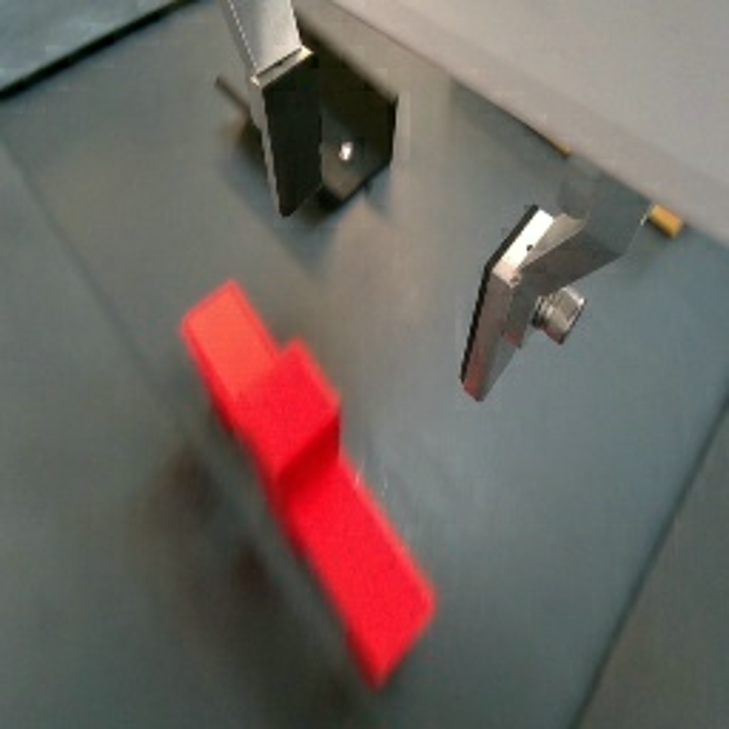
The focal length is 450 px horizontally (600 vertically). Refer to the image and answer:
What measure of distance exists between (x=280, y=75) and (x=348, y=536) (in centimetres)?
13.6

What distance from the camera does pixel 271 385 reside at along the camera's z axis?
17.5 centimetres

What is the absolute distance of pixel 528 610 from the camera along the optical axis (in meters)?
0.242

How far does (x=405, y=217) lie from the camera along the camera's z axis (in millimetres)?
354

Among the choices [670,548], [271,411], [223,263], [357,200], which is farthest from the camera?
[357,200]

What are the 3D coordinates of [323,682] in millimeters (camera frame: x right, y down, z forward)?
(-16, 114, 210)

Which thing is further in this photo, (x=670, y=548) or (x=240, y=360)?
(x=670, y=548)

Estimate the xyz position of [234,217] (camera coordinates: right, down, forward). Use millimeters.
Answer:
(-95, -86, 346)

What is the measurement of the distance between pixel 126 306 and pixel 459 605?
0.262m

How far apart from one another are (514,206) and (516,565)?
0.713ft

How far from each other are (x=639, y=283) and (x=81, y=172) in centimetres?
44.7

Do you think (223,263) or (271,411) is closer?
(271,411)

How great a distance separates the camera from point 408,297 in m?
0.323

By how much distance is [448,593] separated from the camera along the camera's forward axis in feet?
0.800

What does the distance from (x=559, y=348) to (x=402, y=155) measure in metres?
0.178

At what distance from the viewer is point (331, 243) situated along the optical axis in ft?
1.115

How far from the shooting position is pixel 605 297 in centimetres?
33.0

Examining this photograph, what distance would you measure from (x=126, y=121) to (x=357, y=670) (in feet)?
1.241

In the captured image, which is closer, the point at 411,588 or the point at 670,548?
the point at 411,588

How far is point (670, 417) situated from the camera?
0.958ft

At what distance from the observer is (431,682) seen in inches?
8.93

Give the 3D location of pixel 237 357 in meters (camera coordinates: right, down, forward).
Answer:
(-0.058, -0.002, 0.218)

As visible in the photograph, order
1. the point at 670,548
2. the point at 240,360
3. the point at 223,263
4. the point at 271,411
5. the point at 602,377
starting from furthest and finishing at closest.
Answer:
the point at 223,263 → the point at 602,377 → the point at 670,548 → the point at 240,360 → the point at 271,411
